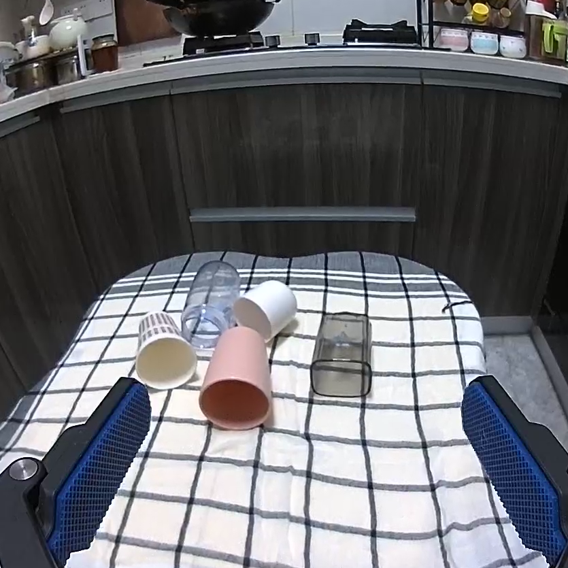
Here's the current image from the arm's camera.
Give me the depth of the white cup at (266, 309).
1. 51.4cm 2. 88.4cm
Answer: 1. 51.4cm
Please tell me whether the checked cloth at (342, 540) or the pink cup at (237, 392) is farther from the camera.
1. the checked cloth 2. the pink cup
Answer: 2. the pink cup
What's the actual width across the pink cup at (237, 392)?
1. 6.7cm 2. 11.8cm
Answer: 1. 6.7cm
